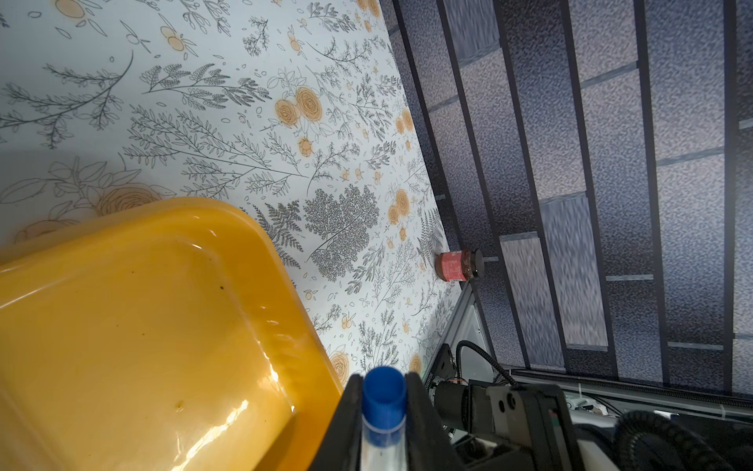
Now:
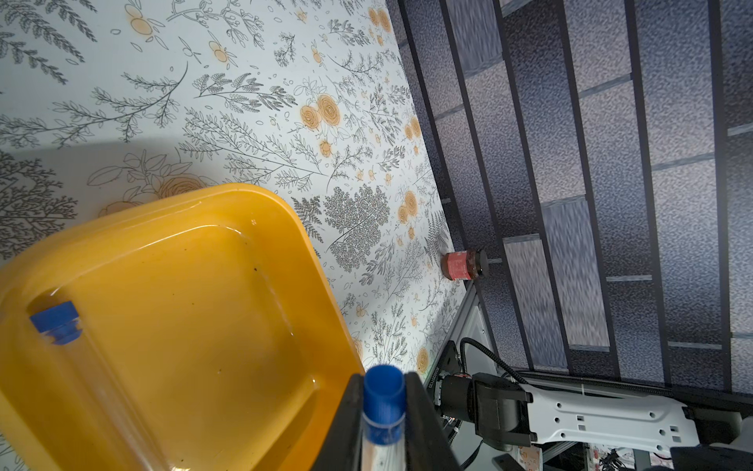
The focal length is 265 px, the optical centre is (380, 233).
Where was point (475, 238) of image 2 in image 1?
[471, 236]
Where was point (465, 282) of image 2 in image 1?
[460, 282]
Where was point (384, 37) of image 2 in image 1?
[372, 22]
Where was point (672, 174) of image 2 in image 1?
[678, 170]
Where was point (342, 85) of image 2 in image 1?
[325, 76]
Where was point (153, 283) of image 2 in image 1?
[91, 315]
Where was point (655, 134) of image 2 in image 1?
[662, 126]
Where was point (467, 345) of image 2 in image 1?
[463, 348]
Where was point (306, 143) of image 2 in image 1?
[283, 142]
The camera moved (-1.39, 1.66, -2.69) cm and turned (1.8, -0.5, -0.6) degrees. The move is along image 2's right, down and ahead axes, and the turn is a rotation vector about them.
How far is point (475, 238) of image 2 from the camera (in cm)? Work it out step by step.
In image 1: (471, 236)
Lens distortion: small
With the camera's turn undone = (471, 236) rotated by (-1.8, 0.5, 0.6) degrees = (474, 245)
Parallax in y = 245 - 238 = 7 px, too small to triangulate
Depth by eye: about 67.3 cm
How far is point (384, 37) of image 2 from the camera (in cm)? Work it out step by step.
In image 1: (372, 22)
Lens distortion: small, but non-square pixels can throw off triangulation
Depth by eye: about 51.1 cm
